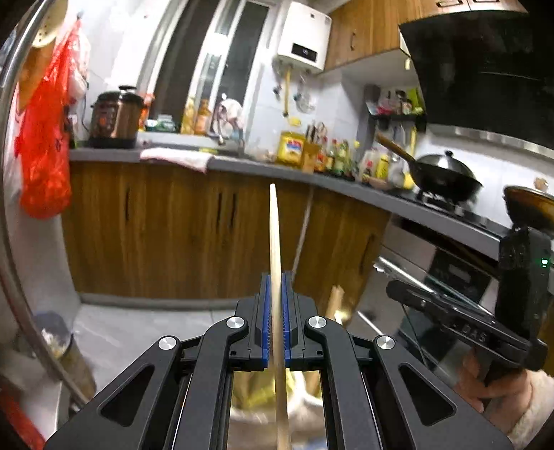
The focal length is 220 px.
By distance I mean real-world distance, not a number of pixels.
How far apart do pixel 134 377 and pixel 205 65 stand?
1767 millimetres

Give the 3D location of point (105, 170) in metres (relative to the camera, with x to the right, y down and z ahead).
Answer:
(-0.692, -0.222, 0.674)

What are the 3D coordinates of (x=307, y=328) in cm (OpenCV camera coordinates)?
(1.2, 4.0, 7.7)

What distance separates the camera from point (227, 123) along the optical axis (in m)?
1.14

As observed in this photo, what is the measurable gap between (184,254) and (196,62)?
134.7 cm

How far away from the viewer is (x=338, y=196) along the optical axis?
884 mm

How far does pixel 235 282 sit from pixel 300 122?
42.52 inches

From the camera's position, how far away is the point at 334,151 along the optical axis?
129.3 cm

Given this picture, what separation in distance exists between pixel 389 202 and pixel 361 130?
1.00m

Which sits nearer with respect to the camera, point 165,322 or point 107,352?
point 107,352

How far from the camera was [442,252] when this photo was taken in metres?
0.46

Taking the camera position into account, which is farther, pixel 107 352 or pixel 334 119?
pixel 334 119

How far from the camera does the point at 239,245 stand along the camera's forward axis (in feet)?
3.37

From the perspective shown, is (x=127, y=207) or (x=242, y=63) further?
(x=242, y=63)

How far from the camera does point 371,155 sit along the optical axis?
1286 millimetres

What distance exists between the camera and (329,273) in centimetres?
91.2

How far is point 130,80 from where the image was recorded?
0.87 m
